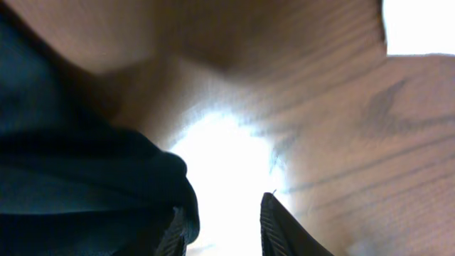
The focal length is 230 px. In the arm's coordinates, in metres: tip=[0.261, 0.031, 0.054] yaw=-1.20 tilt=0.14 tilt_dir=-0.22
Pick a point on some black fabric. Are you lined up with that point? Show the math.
Black fabric: at (92, 184)
Spot straight below the gripper: (217, 146)
Gap right in the image ≈ -0.084 m
Gap up in the image ≈ -0.020 m
Image right, in the arm's axes = (cos(yaw), sin(yaw)) = (cos(-1.20), sin(-1.20)) = (0.362, -0.932)
Image up, in the arm's axes = (-sin(yaw), cos(yaw)) = (0.932, 0.362)
Move = gap right × image right + gap up × image up = -0.084 × (0.362, -0.932) + (-0.020) × (0.932, 0.362) = (-0.049, 0.071) m
Target = tip + move = (0.261, 0.031) + (-0.049, 0.071) = (0.212, 0.102) m
Distance to move = √((-0.049)² + 0.071²) = 0.086 m
Lined up (within 0.02 m)? 0.086 ≥ 0.02, so no
